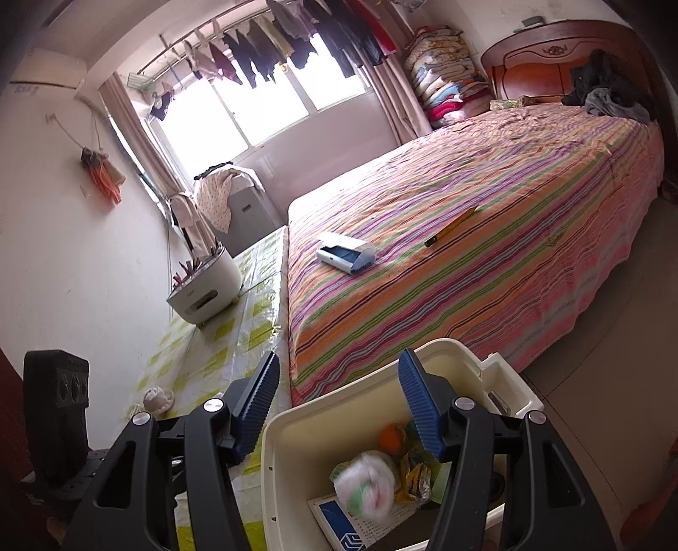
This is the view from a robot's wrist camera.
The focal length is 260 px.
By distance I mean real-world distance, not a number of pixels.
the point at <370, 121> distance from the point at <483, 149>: 222 centimetres
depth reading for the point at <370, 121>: 241 centimetres
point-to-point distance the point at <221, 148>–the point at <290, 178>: 84 centimetres
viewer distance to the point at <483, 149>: 66 centimetres
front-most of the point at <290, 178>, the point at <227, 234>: the point at <227, 234>
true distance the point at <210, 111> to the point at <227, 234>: 140 centimetres
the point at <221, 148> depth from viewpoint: 227 centimetres
